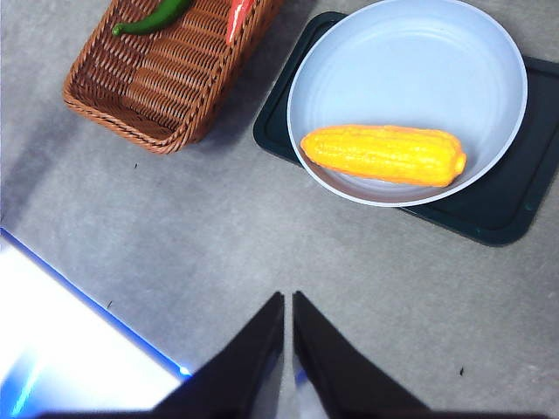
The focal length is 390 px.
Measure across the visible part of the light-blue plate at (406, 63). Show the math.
Physical span ≈ 19.3 cm
Edge pixels: (288, 103), (525, 103)
Apparent span = 525 − 288 = 237 px
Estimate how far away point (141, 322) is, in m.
0.41
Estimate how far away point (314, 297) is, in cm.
35.1
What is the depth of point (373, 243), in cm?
34.5
